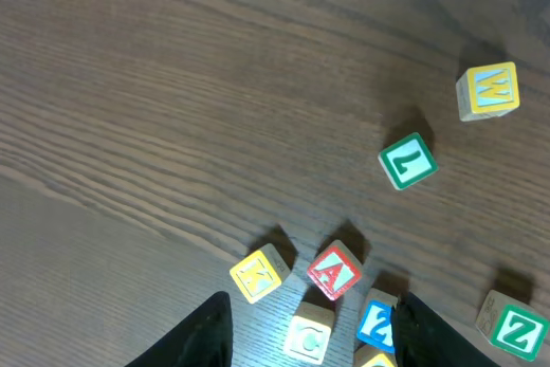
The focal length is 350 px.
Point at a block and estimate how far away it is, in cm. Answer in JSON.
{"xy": [512, 326], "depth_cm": 22.3}
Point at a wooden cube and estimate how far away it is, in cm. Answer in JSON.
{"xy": [305, 347], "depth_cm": 24.6}
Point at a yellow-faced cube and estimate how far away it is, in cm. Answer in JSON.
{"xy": [260, 271], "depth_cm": 25.0}
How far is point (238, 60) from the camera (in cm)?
28.3
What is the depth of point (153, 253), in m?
0.298
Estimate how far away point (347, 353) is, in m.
0.271
